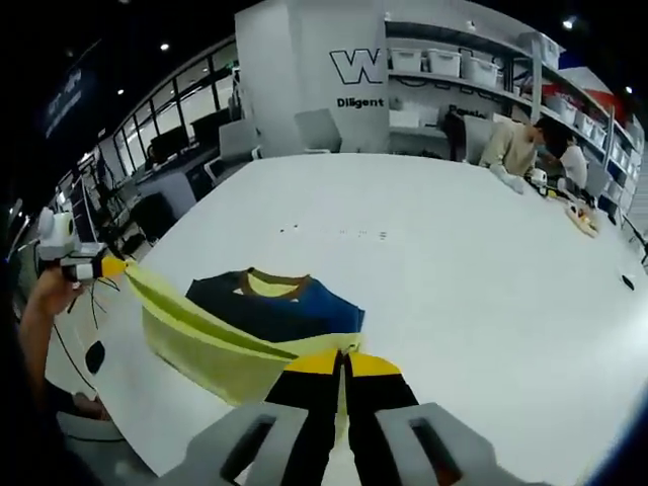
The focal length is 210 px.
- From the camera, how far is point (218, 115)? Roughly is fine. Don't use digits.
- Two thousand three hundred thirty millimetres
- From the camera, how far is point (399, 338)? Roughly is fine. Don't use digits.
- Two hundred seventy-four millimetres
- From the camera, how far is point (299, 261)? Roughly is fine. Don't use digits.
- Four hundred six millimetres
